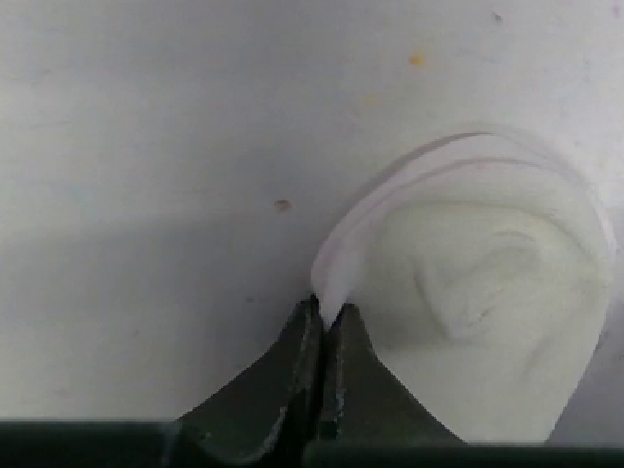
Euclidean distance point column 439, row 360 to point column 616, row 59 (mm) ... 91
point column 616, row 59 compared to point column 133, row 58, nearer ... point column 133, row 58
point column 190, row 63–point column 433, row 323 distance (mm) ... 88
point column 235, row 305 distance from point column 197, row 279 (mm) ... 11
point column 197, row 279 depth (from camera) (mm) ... 139
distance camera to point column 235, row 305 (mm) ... 145
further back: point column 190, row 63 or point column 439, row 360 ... point column 439, row 360
